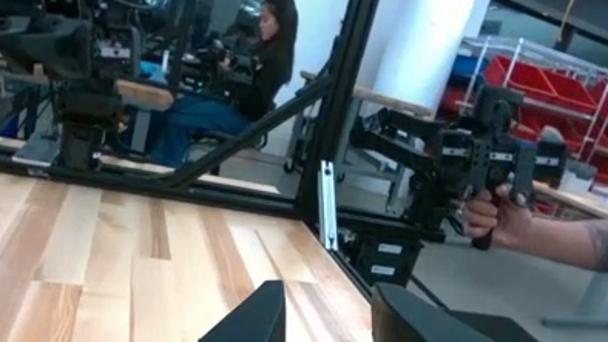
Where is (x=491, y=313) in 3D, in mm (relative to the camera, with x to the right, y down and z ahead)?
(1091, 836, 2897)

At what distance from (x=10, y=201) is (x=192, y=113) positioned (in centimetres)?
164.3

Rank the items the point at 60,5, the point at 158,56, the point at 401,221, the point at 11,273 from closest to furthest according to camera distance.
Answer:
the point at 11,273
the point at 60,5
the point at 401,221
the point at 158,56

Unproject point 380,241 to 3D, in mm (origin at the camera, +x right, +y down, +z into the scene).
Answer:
(132, 124, 872)

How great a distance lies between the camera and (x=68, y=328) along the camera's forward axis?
377 millimetres

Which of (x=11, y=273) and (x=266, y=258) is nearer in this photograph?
(x=11, y=273)

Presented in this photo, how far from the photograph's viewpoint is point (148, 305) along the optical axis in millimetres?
443

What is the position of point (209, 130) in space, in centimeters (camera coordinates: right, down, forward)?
(-42.9, -17.9, 225.0)

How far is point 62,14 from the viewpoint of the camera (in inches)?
22.23

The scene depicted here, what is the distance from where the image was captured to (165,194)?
0.74 m

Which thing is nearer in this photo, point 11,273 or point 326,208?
point 11,273

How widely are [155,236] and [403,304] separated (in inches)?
21.54

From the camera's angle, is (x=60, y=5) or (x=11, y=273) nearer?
(x=11, y=273)

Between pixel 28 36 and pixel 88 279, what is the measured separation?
0.871ft

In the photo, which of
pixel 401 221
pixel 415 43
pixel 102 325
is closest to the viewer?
pixel 102 325

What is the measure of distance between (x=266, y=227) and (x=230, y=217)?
54mm

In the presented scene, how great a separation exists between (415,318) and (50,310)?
0.40 meters

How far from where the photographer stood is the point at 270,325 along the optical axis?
80mm

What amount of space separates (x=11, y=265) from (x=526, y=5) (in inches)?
201.17

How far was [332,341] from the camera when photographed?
472 millimetres

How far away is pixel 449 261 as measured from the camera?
3.60 metres

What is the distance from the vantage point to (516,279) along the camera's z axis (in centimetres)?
362.4

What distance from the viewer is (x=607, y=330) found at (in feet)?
10.24
